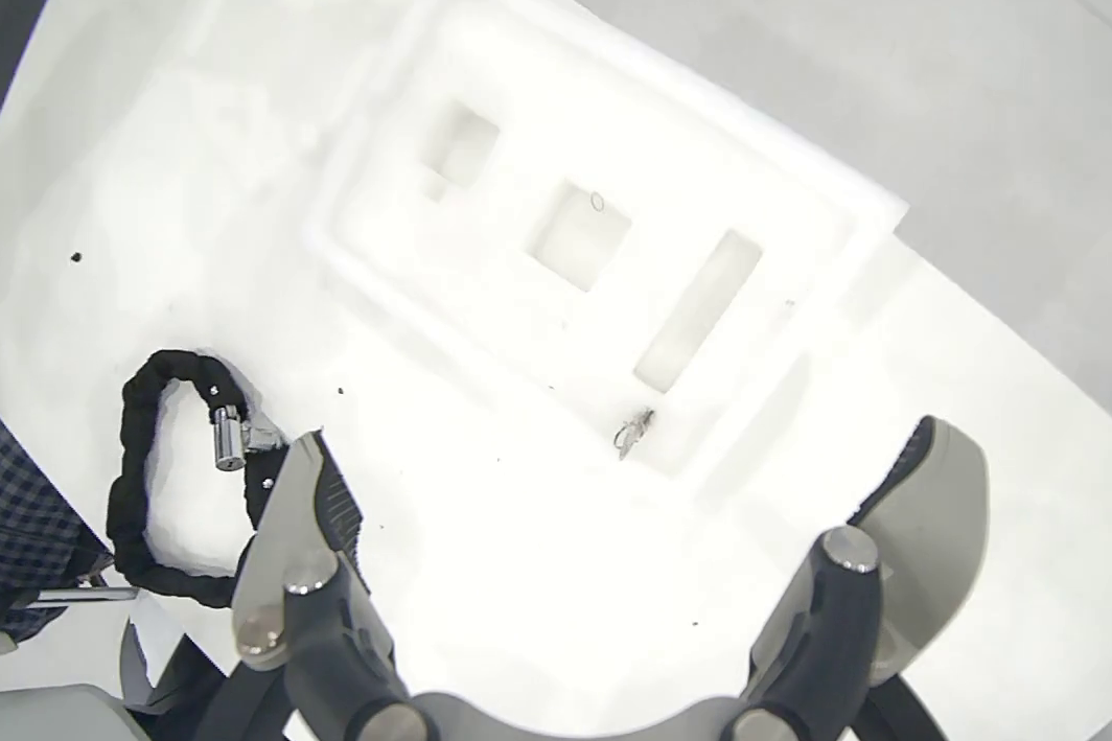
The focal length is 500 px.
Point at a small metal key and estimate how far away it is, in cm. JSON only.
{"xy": [633, 430], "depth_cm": 28.9}
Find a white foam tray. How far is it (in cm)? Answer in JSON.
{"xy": [783, 146], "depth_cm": 24.9}
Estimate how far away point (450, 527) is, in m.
0.364
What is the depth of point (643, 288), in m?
0.283
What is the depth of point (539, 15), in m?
0.268
